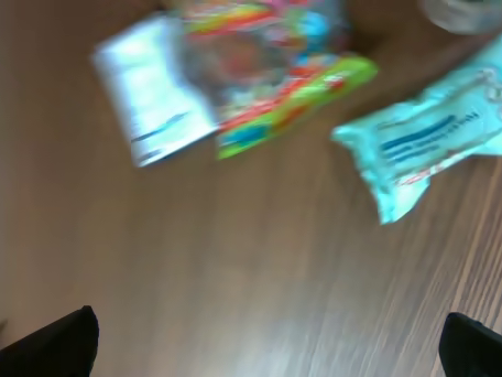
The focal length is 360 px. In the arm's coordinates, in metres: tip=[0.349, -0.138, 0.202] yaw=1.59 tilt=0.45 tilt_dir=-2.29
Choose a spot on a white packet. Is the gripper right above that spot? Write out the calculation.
White packet: pixel (151, 93)
Where the gripper would land: (357, 206)
Error right in the picture ≈ -0.188 m
Error up in the picture ≈ 0.099 m
Picture right, in the arm's axes = (cos(yaw), sin(yaw)) = (cos(1.59), sin(1.59)) = (-0.019, 1.000)
Picture up, in the arm's axes = (-sin(yaw), cos(yaw)) = (-1.000, -0.019)
Move = error right × picture right + error up × picture up = -0.188 × (-0.019, 1.000) + 0.099 × (-1.000, -0.019) = (-0.095, -0.190) m
Goal = tip + move = (0.349, -0.138) + (-0.095, -0.190) = (0.254, -0.328) m
Distance to move = √((-0.095)² + (-0.190)²) = 0.212 m
Lined up (within 0.02 m)? 0.212 ≥ 0.02, so no
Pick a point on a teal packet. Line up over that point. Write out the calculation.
Teal packet: pixel (448, 120)
Where the gripper would land: (357, 206)
Error right in the picture ≈ 0.062 m
Error up in the picture ≈ 0.067 m
Picture right, in the arm's axes = (cos(yaw), sin(yaw)) = (cos(1.59), sin(1.59)) = (-0.019, 1.000)
Picture up, in the arm's axes = (-sin(yaw), cos(yaw)) = (-1.000, -0.019)
Move = error right × picture right + error up × picture up = 0.062 × (-0.019, 1.000) + 0.067 × (-1.000, -0.019) = (-0.068, 0.061) m
Goal = tip + move = (0.349, -0.138) + (-0.068, 0.061) = (0.281, -0.077) m
Distance to move = √((-0.068)² + 0.061²) = 0.091 m
Lined up before the move (within 0.02 m)? 0.091 ≥ 0.02, so no
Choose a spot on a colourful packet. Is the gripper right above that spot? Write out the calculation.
Colourful packet: pixel (272, 77)
Where the gripper would land: (357, 206)
Error right in the picture ≈ -0.067 m
Error up in the picture ≈ 0.104 m
Picture right, in the arm's axes = (cos(yaw), sin(yaw)) = (cos(1.59), sin(1.59)) = (-0.019, 1.000)
Picture up, in the arm's axes = (-sin(yaw), cos(yaw)) = (-1.000, -0.019)
Move = error right × picture right + error up × picture up = -0.067 × (-0.019, 1.000) + 0.104 × (-1.000, -0.019) = (-0.103, -0.069) m
Goal = tip + move = (0.349, -0.138) + (-0.103, -0.069) = (0.246, -0.207) m
Distance to move = √((-0.103)² + (-0.069)²) = 0.124 m
Lined up (within 0.02 m)? 0.124 ≥ 0.02, so no
